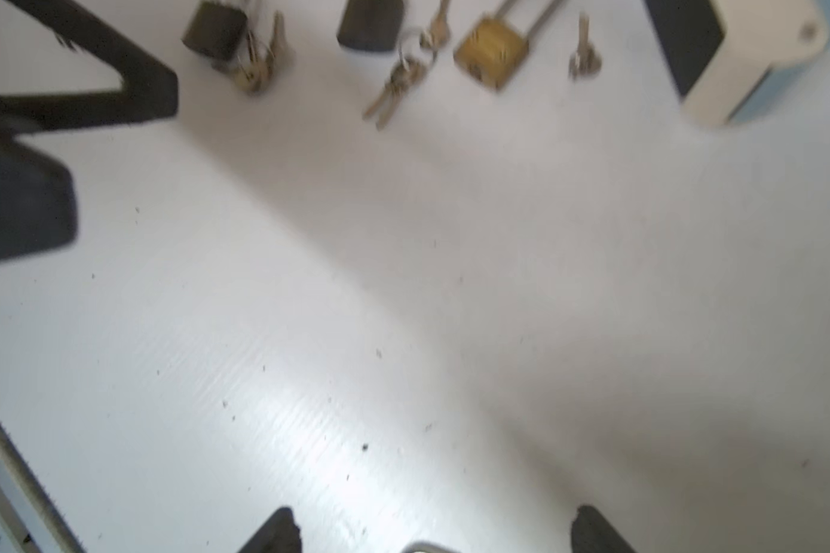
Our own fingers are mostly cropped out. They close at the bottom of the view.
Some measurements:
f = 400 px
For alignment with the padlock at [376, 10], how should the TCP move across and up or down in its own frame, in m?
0.030m to the left and 0.122m up
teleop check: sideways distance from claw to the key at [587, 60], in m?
0.079m to the right
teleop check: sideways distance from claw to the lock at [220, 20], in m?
0.127m to the left
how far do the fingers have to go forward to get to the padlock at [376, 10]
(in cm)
20.4cm
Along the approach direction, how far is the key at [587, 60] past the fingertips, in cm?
17.0cm
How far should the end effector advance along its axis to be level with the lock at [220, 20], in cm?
22.7cm
